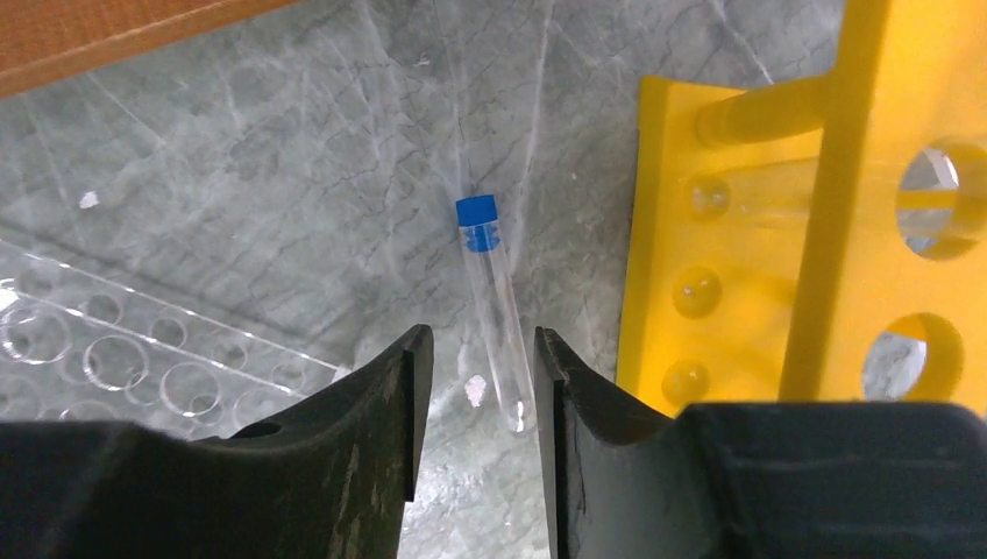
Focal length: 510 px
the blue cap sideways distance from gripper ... Left 0.2 centimeters
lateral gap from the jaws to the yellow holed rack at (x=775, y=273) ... Right 9.9 centimeters
